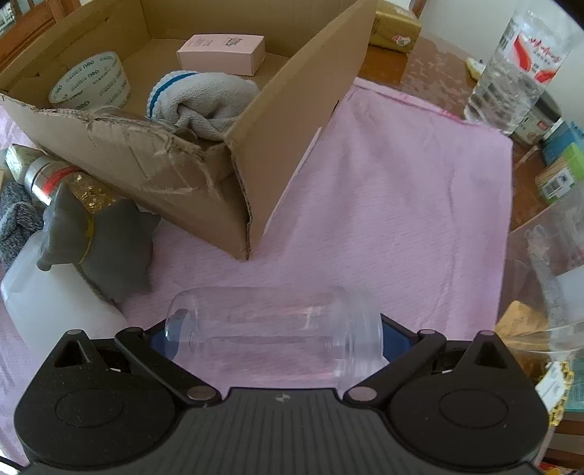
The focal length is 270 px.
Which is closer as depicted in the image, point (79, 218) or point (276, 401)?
point (276, 401)

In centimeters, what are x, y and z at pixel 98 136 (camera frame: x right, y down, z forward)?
(-6.6, -3.6, 7.2)

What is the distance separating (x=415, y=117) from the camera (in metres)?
0.22

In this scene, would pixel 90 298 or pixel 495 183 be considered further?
pixel 495 183

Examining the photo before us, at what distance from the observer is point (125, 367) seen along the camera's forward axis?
0.07m

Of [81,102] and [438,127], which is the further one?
[438,127]

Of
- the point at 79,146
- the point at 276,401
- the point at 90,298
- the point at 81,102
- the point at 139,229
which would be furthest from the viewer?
the point at 81,102

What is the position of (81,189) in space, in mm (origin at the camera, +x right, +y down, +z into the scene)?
(-137, -33, 136)

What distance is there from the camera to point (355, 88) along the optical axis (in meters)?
0.23

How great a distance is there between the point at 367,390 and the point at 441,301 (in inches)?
5.13

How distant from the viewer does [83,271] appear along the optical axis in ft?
0.37

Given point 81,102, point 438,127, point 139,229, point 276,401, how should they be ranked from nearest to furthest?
1. point 276,401
2. point 139,229
3. point 81,102
4. point 438,127

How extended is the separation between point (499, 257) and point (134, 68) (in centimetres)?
40.8

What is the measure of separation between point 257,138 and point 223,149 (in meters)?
0.01

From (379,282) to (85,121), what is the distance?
6.75 inches

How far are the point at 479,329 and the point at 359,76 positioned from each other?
0.863 feet

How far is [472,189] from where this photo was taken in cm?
19.4

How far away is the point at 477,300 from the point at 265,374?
0.489 feet

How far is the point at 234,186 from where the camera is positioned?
8.4 cm

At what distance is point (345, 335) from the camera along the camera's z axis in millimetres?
107

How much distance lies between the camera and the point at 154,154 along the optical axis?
0.07 m

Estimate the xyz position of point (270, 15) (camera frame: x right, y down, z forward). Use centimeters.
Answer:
(-2.0, -21.8, 20.1)

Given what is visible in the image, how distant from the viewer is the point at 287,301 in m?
0.11
